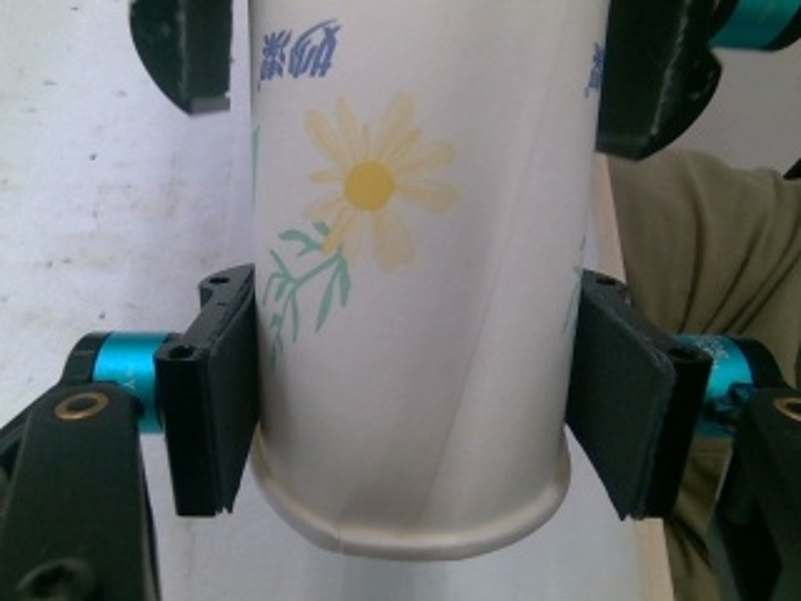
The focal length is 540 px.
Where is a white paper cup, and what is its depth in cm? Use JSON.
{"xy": [426, 96], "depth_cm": 6.7}
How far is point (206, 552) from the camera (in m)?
0.168
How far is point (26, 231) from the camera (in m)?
0.208
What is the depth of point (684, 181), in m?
0.298
